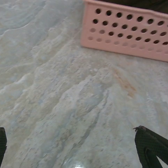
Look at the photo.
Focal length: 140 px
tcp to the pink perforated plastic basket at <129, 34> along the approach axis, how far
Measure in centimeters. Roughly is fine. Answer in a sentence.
The gripper's remaining advance to be level with the pink perforated plastic basket at <129, 34> is 16 centimeters.
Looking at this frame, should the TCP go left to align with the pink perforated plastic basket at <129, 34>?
nope
